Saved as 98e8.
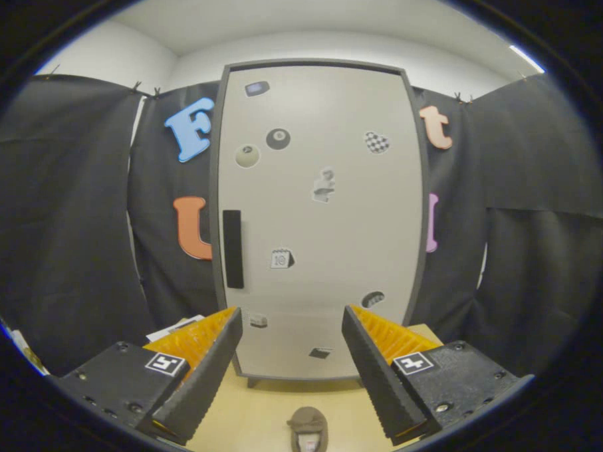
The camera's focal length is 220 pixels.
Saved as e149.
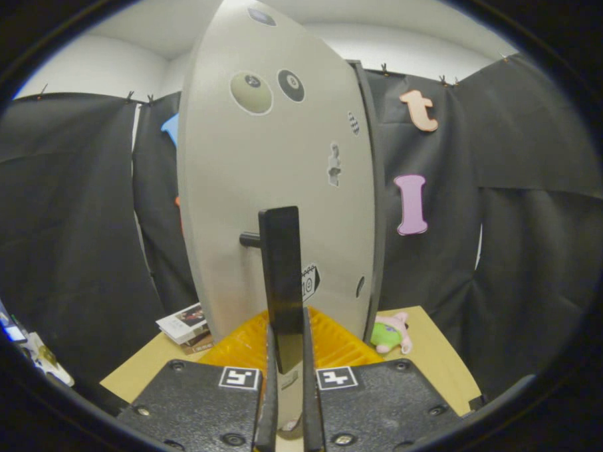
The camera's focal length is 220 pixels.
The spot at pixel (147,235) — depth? Approximately 104.4 centimetres
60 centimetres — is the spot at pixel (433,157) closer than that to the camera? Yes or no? No
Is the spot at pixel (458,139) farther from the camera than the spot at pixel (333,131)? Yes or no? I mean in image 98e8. Yes
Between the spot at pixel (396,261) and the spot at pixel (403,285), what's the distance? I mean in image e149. Approximately 22.2 centimetres
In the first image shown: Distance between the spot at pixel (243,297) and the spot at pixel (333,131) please Approximately 44.1 centimetres
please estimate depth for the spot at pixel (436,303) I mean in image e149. Approximately 136.6 centimetres
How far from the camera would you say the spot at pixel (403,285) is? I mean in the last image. Approximately 138.6 centimetres
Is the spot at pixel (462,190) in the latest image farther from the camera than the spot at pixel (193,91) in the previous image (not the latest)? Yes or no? Yes
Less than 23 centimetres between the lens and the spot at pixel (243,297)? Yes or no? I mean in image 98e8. No
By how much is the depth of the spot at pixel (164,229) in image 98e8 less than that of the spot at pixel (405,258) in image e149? 44.3 centimetres
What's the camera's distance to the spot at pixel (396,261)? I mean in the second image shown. Approximately 137.1 centimetres
